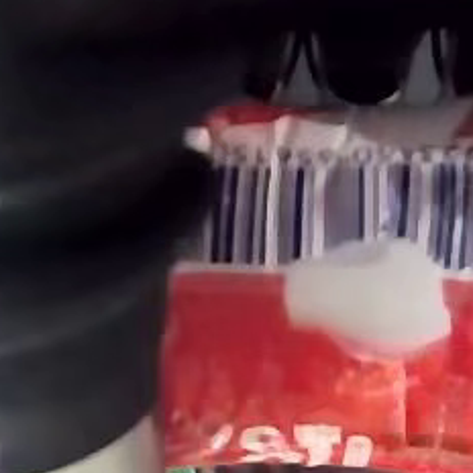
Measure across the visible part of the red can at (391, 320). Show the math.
Physical span ≈ 5.2 cm
Edge pixels: (380, 467), (408, 109)
Span in the image = √((408 − 380)² + (467 − 109)²) = 359 px
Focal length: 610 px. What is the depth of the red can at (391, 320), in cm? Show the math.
Distance from the camera = focal length × physical span / span in the image = 610 × 5.2 / 359 = 8.8 cm
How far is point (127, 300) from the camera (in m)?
0.06
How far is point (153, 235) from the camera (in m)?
0.06
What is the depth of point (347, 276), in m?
0.09
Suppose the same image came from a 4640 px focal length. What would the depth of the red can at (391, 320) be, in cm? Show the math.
Distance from the camera = focal length × physical span / span in the image = 4640 × 5.2 / 359 = 67.2 cm
